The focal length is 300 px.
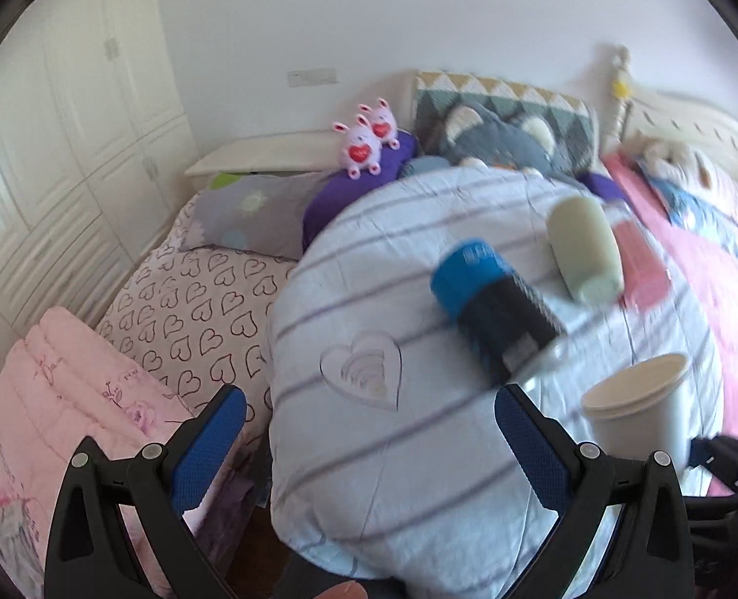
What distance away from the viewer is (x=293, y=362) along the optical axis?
240mm

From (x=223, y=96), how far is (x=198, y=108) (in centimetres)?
24.1

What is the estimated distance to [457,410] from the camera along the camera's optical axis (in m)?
0.200

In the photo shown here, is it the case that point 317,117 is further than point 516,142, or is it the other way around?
point 317,117

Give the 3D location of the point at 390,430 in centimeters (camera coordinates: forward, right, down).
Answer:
(19.6, 1.5, 9.1)

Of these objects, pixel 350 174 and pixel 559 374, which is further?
pixel 350 174

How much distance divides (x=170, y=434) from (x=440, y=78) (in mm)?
1308

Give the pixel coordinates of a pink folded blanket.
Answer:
[68,394]

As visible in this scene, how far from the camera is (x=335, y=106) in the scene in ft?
3.913

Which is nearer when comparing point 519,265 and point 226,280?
point 519,265

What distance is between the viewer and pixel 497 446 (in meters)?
0.179

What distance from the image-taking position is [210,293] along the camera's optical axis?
2.974ft

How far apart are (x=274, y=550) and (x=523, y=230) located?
3.241 ft

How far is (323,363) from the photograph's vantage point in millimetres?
235

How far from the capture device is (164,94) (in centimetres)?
115.9

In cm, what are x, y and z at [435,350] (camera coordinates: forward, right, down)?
(23.4, 5.3, 4.1)

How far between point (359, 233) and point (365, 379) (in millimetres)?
180

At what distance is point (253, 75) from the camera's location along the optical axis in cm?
113.5
